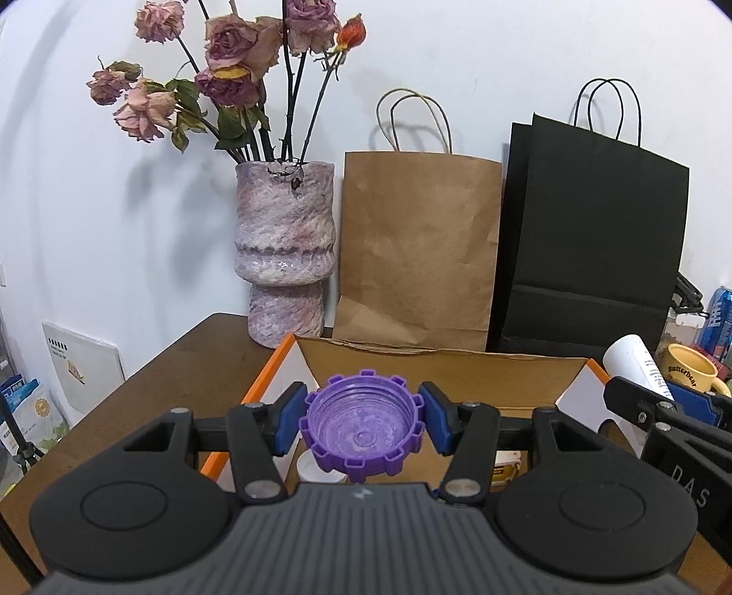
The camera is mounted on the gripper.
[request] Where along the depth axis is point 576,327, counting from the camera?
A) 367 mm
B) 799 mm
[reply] A
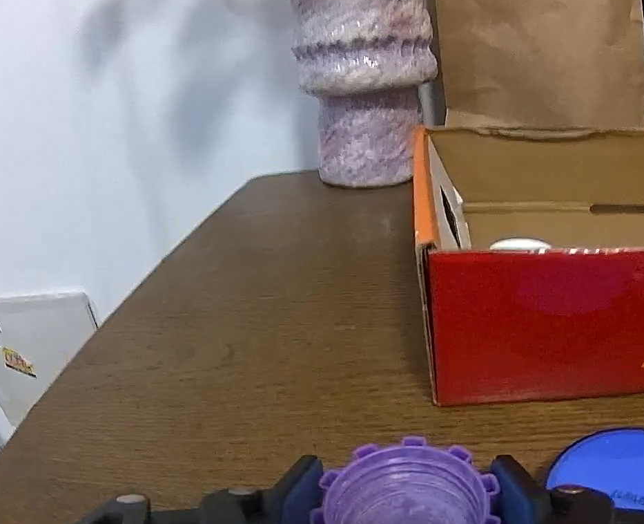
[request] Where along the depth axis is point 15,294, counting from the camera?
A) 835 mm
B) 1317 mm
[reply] A
